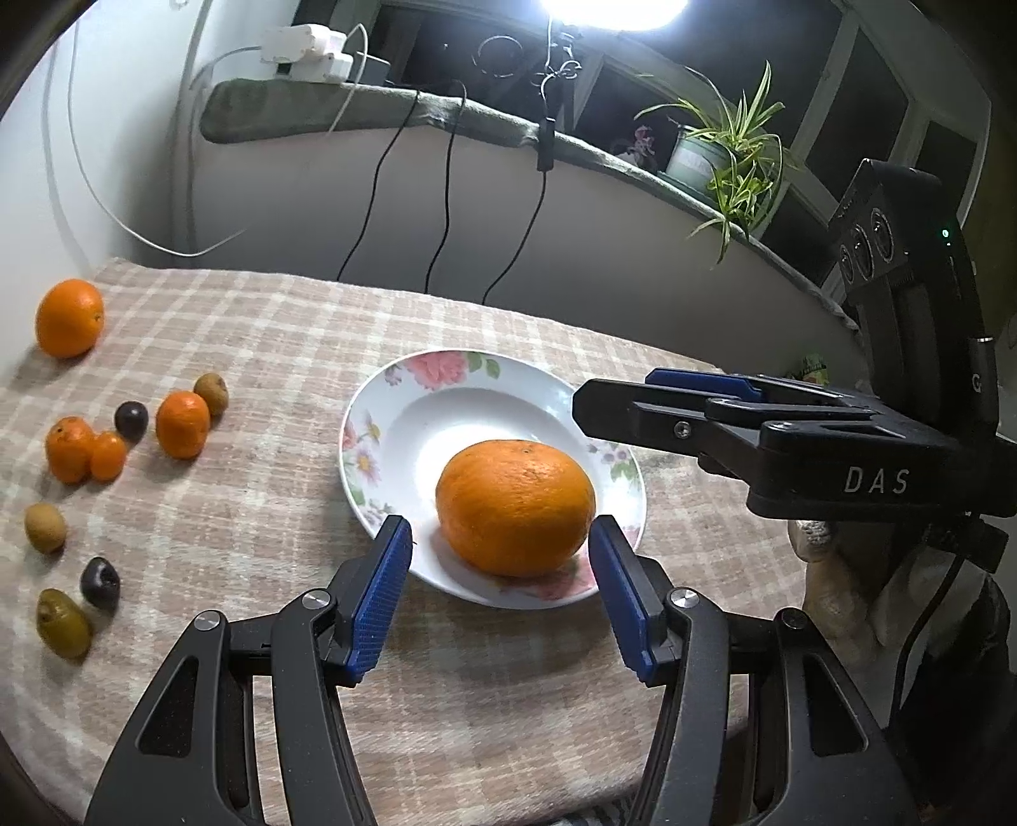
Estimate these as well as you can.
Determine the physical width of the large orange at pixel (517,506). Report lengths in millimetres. 70
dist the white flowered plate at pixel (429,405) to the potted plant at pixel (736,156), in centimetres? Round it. 56
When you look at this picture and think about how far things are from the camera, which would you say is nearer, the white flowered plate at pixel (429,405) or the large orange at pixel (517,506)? large orange
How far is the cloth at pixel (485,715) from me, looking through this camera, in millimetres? 140
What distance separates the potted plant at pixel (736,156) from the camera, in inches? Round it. 15
